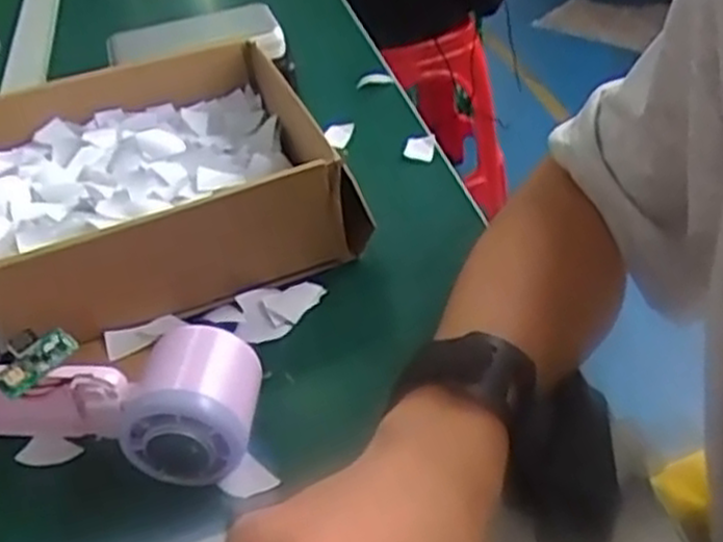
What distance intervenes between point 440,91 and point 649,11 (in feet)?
3.798

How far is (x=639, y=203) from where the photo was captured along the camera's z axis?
390 millimetres

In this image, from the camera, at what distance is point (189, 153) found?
0.557 meters

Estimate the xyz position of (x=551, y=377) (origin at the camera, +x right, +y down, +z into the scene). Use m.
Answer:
(0.089, 0.049, 0.379)

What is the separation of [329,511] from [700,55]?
8.90 inches

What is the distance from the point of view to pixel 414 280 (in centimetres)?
48.6

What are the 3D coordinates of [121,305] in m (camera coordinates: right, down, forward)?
(-0.133, 0.019, 0.458)

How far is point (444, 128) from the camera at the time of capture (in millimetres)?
1724

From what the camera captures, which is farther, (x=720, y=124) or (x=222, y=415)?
(x=222, y=415)

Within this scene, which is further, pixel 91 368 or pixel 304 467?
pixel 304 467

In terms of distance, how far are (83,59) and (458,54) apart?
2.227 ft

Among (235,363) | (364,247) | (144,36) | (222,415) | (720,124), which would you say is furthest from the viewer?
(144,36)

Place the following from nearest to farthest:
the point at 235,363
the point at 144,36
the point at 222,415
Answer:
the point at 222,415
the point at 235,363
the point at 144,36

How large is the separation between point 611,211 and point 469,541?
0.202 metres

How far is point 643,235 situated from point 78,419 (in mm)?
294

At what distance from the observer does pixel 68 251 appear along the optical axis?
422 mm

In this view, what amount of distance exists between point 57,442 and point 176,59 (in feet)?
0.988

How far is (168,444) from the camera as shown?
14.34 inches

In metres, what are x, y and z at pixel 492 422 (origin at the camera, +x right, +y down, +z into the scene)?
(0.049, 0.057, 0.306)

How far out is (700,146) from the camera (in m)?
0.335

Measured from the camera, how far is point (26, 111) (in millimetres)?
576

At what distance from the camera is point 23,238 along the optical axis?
1.558 ft

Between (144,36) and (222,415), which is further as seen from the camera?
(144,36)
